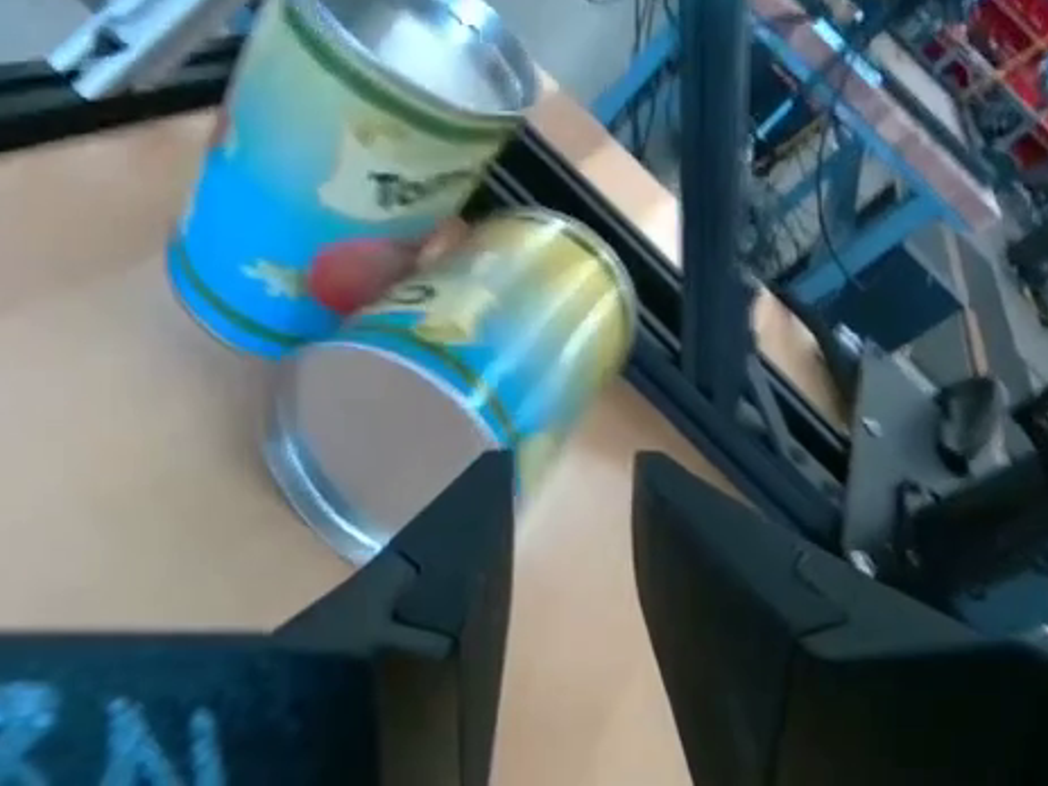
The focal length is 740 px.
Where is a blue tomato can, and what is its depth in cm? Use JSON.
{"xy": [385, 80], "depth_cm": 15.1}
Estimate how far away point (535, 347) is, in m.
0.176
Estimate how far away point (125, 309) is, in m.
0.198
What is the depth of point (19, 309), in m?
0.181
